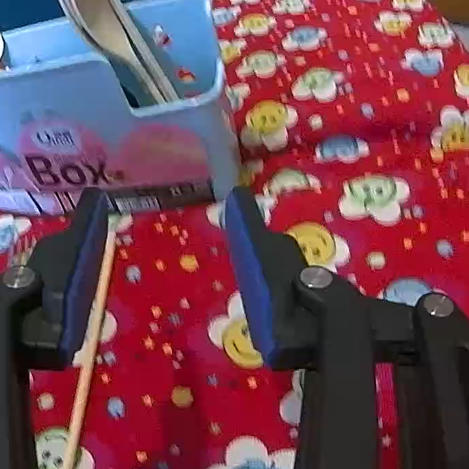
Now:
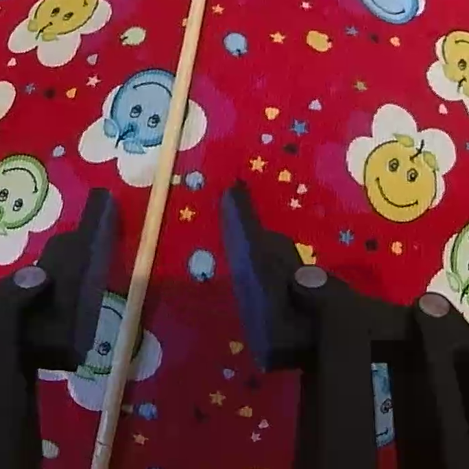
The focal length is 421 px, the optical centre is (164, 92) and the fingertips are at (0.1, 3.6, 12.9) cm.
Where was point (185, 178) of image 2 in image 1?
[104, 357]
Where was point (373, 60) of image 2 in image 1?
[227, 266]
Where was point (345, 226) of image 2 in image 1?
[212, 373]
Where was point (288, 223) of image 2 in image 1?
[171, 376]
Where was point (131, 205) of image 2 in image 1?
[72, 376]
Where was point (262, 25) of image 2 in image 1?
[151, 259]
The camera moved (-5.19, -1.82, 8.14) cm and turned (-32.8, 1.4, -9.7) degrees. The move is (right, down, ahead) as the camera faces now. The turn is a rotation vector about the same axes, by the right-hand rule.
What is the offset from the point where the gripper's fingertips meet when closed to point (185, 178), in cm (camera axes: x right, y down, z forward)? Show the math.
Same point in image 1: (104, 357)
Lens distortion: too large to triangulate
Estimated depth ≈ 12.9 cm
Right of the camera = (x − centre x) × depth / focal length = (185 − 164) × 12.9 / 421 = 0.6 cm
Down from the camera = (y − centre y) × depth / focal length = (178 − 92) × 12.9 / 421 = 2.6 cm
Offset = (right, down, depth) − fingertips = (0.6, 2.6, 12.9) − (0.1, 3.6, 12.9) = (0.5, -1.0, 0.0) cm
Would closing now pinch that exact spot? yes
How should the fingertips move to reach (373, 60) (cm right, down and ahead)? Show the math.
Same point in image 1: (227, 266)
Lens distortion: too large to triangulate
Estimated depth ≈ 13.6 cm
Right of the camera ≈ 7.4 cm
Down from the camera ≈ -1.1 cm
Offset = (right, down, depth) − fingertips = (7.4, -1.1, 13.6) − (0.1, 3.6, 12.9) = (7.3, -4.7, 0.7) cm
Would closing now pinch that exact spot? no
